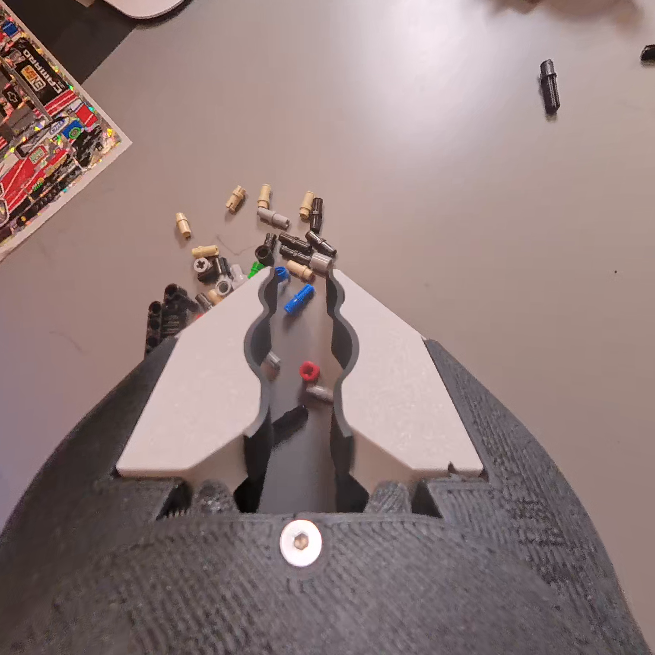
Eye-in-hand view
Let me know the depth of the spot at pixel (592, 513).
Around 5.1 in
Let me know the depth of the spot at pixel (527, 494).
Around 2.6 in
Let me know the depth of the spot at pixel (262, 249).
Around 6.1 in
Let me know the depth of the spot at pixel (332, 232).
Around 6.3 in
